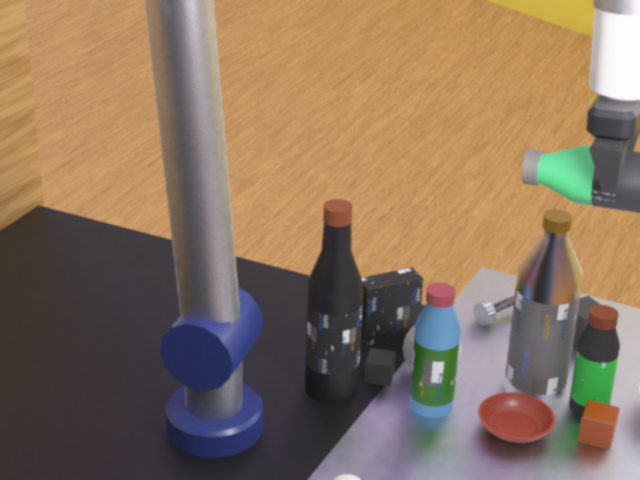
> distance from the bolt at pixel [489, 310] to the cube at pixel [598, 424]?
~0.24 meters
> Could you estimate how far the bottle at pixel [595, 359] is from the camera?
~1.27 meters
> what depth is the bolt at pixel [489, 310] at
~1.45 meters
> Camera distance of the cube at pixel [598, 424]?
~1.25 meters
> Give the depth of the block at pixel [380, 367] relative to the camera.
~1.34 meters
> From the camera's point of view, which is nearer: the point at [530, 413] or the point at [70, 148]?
The point at [530, 413]
